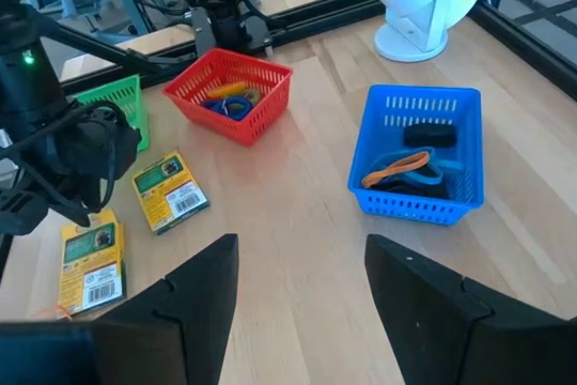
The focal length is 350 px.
Prompt: Do you know how far the fingertips are from the blue plastic tray seen at [402, 106]?
(A) 16.7 centimeters (B) 34.3 centimeters (C) 145.3 centimeters (D) 70.6 centimeters
Response: B

